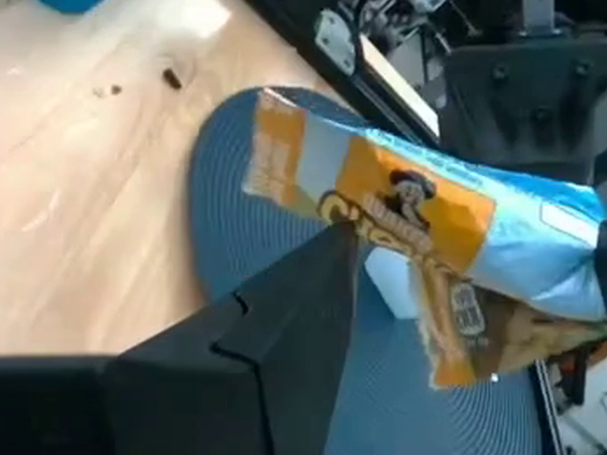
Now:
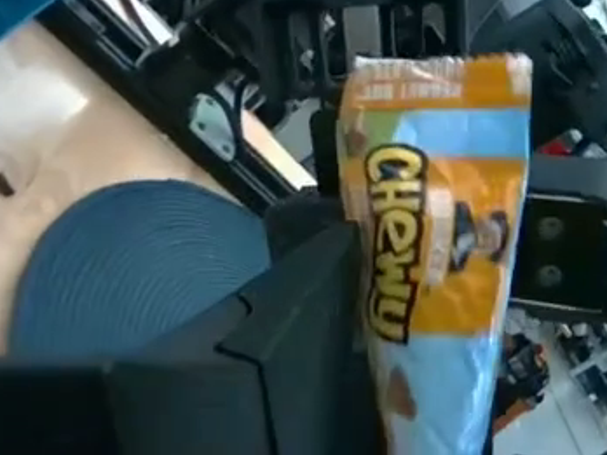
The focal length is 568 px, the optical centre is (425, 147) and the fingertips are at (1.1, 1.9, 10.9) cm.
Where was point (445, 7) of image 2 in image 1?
out of view
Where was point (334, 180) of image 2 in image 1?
[499, 29]
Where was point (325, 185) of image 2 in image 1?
[488, 35]
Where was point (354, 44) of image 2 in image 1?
out of view
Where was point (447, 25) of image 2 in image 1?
out of view
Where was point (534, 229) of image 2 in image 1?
out of view
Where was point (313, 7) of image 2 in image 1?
out of view
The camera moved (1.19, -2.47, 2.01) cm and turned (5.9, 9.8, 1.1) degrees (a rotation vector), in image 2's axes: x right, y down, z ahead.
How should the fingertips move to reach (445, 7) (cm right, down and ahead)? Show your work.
Same point in image 1: out of view, so can't triangulate
Depth by eye ~ 15.3 cm
Right of the camera = (x - centre x) * depth / focal length = (445 - 425) * 15.3 / 568 = 0.5 cm
Down from the camera = (y - centre y) * depth / focal length = (7 - 147) * 15.3 / 568 = -3.8 cm
From the fingertips = (right, down, depth) - fingertips = (0.5, -3.8, 15.3) - (1.1, 1.9, 10.9) = (-0.6, -5.7, 4.4) cm
Is that point where the fingertips would close? no
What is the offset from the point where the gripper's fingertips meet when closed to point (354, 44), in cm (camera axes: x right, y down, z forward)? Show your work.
Same point in image 1: out of view, so can't triangulate
Depth by eye ~ 15.4 cm
Right of the camera = (x - centre x) * depth / focal length = (354 - 425) * 15.4 / 568 = -1.9 cm
Down from the camera = (y - centre y) * depth / focal length = (44 - 147) * 15.4 / 568 = -2.8 cm
From the fingertips = (right, down, depth) - fingertips = (-1.9, -2.8, 15.4) - (1.1, 1.9, 10.9) = (-3.0, -4.7, 4.5) cm
Is that point where the fingertips would close? no
